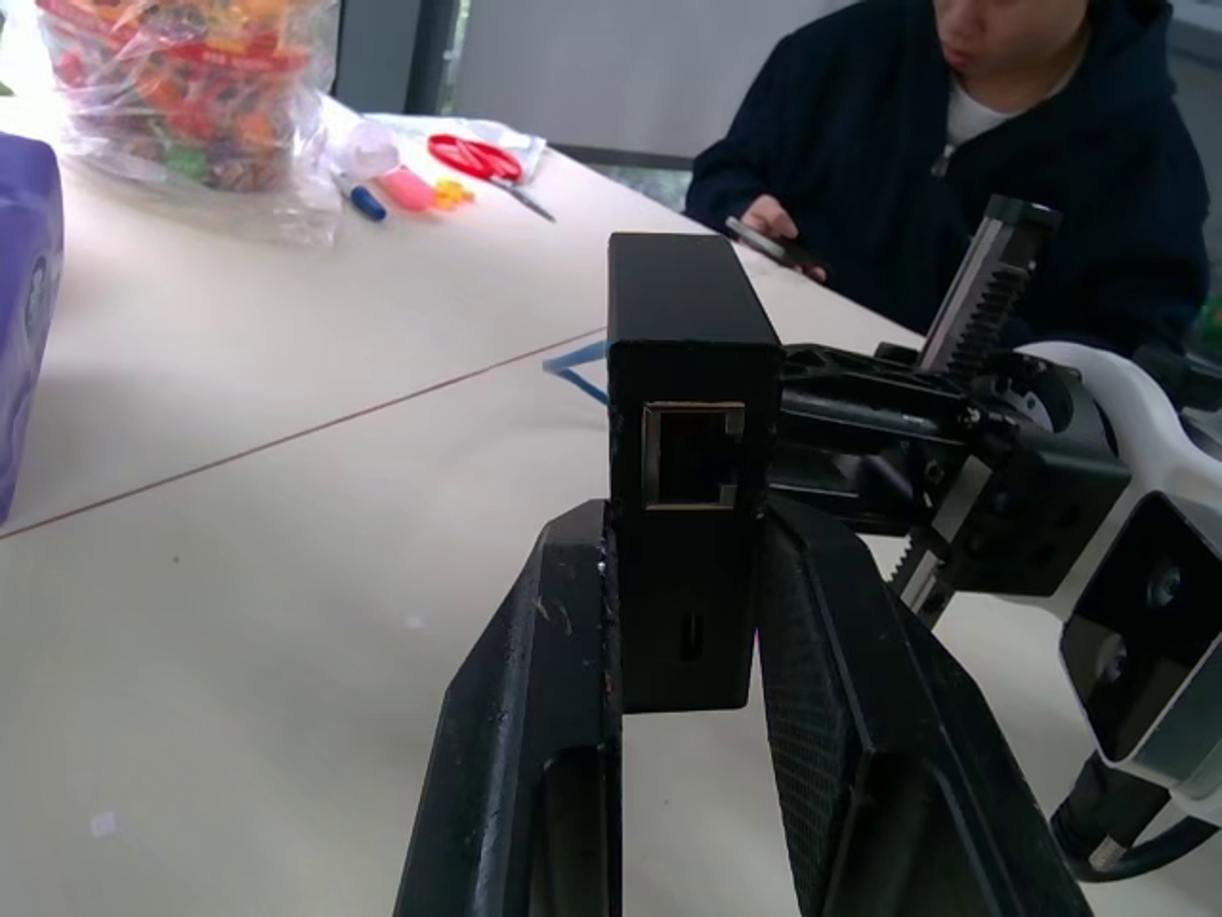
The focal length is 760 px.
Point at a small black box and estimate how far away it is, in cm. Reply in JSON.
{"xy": [694, 358], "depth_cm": 8.5}
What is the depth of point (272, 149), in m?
0.407
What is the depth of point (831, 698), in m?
0.063
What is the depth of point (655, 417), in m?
0.087
